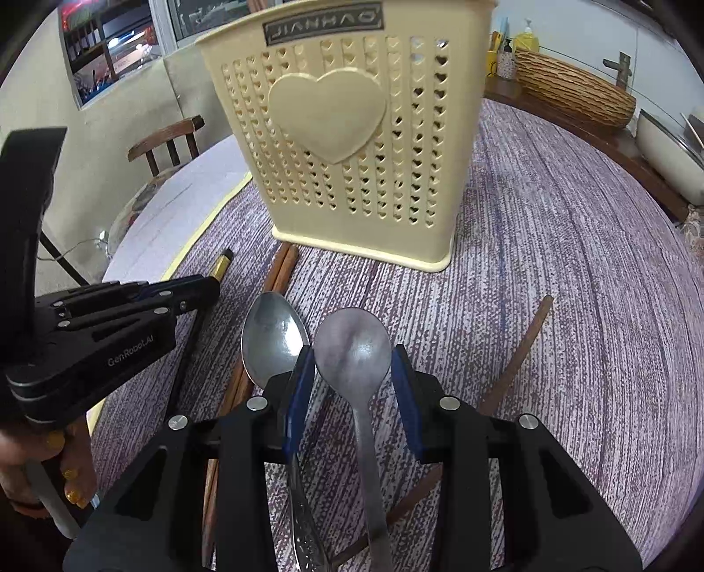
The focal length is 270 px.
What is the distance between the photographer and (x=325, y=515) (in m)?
0.09

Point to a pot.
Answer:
(664,154)

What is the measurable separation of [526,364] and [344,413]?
0.10 metres

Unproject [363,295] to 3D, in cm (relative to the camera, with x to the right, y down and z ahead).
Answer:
(0.6, 0.7, 16.1)

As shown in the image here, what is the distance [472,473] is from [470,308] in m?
0.11

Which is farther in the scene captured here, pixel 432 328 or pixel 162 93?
pixel 162 93

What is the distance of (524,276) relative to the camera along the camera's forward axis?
0.16 m

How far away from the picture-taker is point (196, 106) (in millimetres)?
625

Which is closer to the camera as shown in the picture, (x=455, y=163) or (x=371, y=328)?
(x=455, y=163)

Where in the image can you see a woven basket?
(572, 93)

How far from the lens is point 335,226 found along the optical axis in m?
0.17

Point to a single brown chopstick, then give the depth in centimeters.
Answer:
(523, 348), 12.8 centimeters

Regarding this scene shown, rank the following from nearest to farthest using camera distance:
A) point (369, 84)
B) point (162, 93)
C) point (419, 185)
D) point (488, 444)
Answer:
point (488, 444), point (369, 84), point (419, 185), point (162, 93)

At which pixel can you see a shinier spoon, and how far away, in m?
(273,339), 0.136 m

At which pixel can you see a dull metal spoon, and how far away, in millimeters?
(352, 348), 127 millimeters

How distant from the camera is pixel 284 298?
0.15 meters

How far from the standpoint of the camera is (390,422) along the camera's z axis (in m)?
0.12

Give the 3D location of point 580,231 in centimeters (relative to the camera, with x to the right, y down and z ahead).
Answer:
(20.4, -4.7, 17.6)

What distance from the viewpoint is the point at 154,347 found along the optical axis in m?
0.08

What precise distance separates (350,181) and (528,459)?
5.46 inches

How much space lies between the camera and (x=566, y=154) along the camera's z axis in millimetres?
268

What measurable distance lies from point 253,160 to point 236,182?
0.472ft
